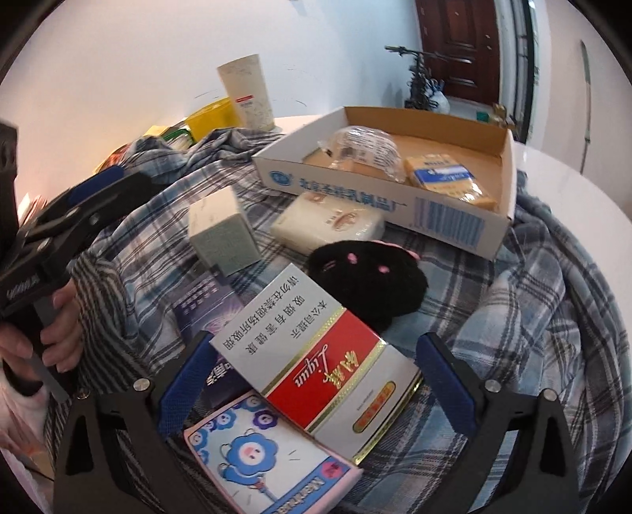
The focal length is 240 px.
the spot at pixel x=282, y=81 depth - 91.1 centimeters.
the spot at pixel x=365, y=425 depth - 8.5 centimeters.
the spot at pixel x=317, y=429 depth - 8.4 centimeters.
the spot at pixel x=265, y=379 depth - 9.5 centimeters.
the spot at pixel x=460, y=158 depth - 22.4 centimeters.
